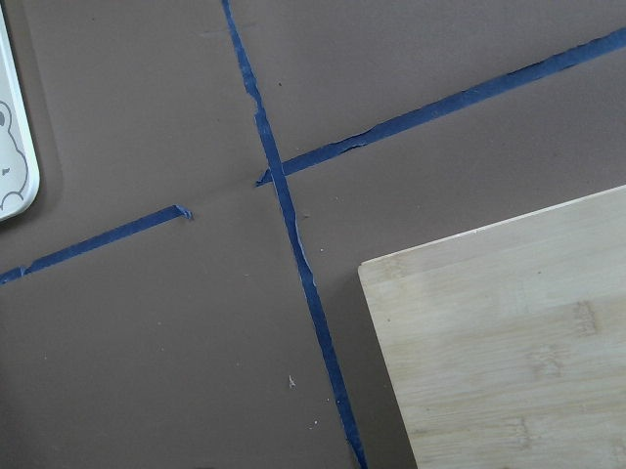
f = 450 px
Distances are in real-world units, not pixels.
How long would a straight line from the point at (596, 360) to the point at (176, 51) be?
approx. 353 millimetres
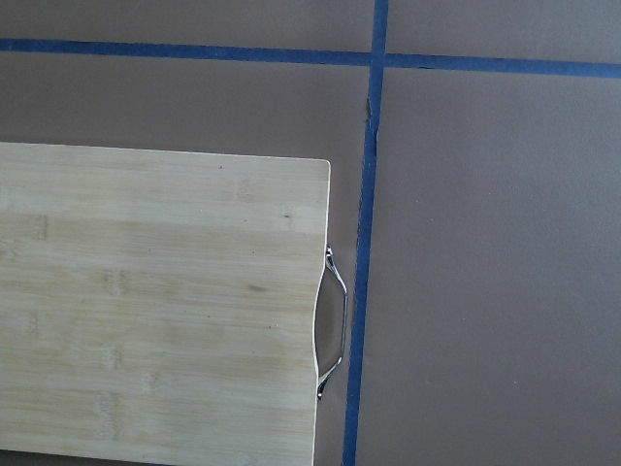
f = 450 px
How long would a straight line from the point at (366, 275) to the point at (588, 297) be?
approx. 170 millimetres
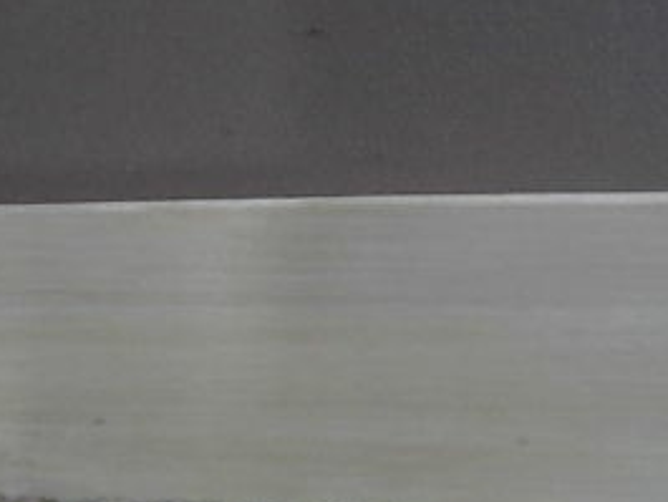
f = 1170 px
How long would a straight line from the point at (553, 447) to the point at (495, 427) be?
approx. 9 millimetres
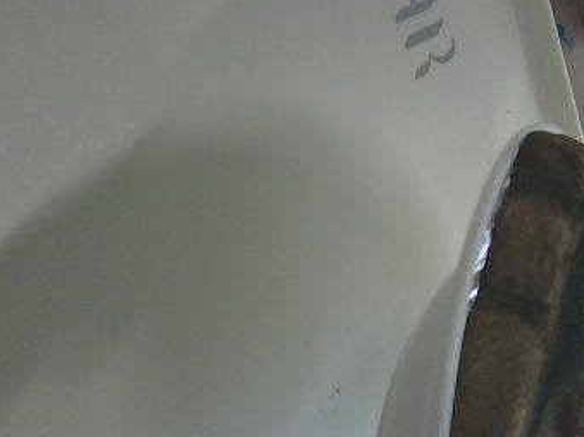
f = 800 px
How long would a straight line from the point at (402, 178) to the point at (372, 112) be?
approx. 27 millimetres
